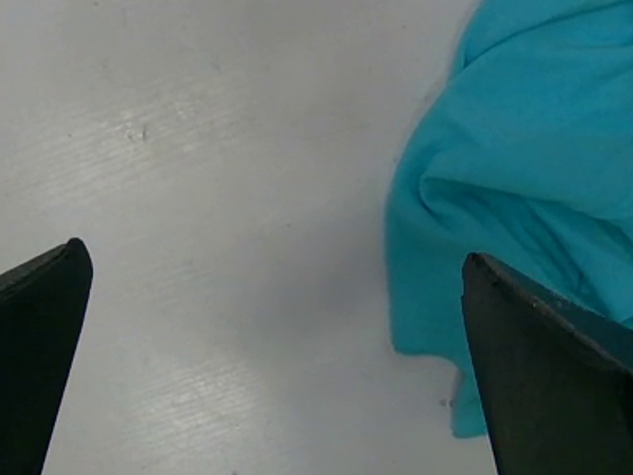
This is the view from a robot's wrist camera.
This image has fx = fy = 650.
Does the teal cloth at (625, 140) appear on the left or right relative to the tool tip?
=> Confirmed: right.
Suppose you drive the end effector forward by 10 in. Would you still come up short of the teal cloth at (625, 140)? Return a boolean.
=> False
